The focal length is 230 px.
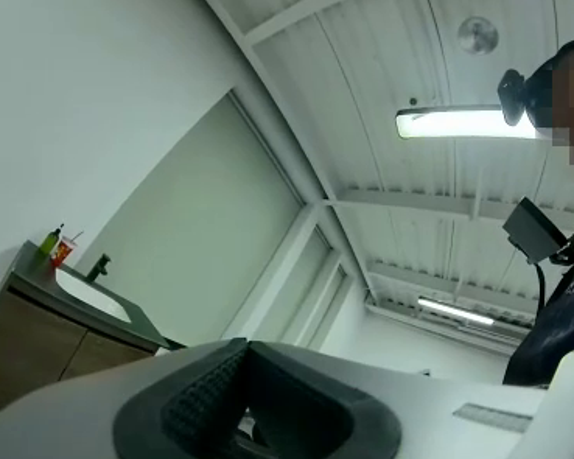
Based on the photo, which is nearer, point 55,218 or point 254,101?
point 55,218

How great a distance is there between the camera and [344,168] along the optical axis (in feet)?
8.369

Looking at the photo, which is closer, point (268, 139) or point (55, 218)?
point (55, 218)

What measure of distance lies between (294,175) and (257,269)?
1.093 meters

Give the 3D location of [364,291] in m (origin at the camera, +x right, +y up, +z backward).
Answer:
(1.567, -1.232, -4.617)

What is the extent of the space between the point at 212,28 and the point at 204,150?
100.0 cm

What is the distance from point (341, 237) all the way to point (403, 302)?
98.03 inches

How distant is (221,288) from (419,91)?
2280mm

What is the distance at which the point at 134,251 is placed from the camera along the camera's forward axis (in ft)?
4.685

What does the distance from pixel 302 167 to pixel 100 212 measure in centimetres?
192.3

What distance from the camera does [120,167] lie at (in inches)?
45.51

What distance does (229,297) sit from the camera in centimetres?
218.5

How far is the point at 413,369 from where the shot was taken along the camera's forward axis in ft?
12.623

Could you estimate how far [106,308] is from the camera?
0.901 meters

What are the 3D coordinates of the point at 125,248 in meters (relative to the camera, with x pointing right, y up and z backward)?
(-1.103, -0.134, -1.373)

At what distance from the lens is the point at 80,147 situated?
953mm

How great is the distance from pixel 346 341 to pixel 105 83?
16.500 feet

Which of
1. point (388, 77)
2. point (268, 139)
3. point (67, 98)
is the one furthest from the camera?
point (268, 139)

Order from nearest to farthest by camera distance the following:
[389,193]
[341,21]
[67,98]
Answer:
[67,98] < [341,21] < [389,193]

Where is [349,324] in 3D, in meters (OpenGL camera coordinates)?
(1.200, -1.772, -4.279)

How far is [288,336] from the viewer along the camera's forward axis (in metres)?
2.999

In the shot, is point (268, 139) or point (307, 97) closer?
point (307, 97)

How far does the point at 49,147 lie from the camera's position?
82.1cm
